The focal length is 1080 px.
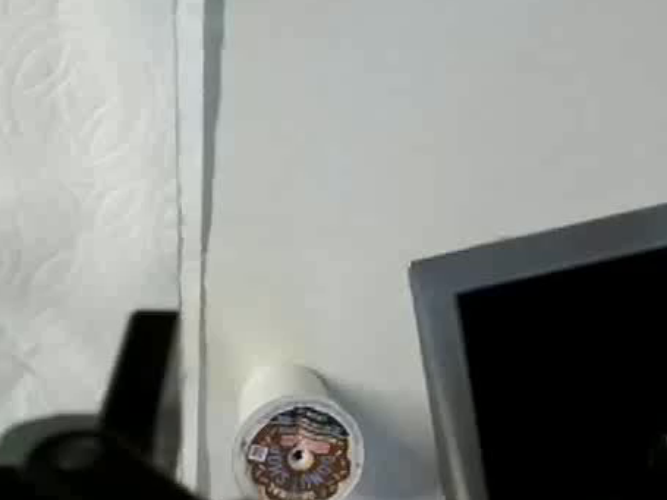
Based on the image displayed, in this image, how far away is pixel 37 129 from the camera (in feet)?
1.254

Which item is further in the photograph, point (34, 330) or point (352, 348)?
point (352, 348)

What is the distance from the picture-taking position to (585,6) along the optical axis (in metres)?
0.407

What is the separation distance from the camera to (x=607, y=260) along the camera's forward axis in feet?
1.445

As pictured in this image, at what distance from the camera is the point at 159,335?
0.478 feet

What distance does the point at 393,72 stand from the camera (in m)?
0.402

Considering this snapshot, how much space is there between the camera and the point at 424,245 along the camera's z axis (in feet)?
1.397

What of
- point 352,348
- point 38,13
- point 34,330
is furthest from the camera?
point 352,348

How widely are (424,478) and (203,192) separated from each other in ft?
0.517

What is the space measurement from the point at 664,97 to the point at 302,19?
0.474 feet

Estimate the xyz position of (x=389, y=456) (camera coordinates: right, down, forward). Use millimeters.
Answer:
(23, 86, 453)

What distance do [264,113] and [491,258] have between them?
0.109m

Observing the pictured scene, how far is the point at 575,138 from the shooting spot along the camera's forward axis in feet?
1.386

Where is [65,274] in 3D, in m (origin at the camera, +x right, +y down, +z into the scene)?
(-0.102, 0.009, 0.401)

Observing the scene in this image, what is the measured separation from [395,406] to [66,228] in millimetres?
153

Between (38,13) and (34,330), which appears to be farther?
(34,330)

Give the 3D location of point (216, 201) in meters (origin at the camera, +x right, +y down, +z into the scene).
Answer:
(-0.045, -0.018, 0.405)

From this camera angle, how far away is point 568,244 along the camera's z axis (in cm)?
43.5

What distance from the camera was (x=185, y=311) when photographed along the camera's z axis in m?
0.415

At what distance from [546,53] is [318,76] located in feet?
0.284

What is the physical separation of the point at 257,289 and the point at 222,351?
2.9 centimetres

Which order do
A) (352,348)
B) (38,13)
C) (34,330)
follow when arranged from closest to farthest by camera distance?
1. (38,13)
2. (34,330)
3. (352,348)

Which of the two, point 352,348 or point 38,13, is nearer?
point 38,13
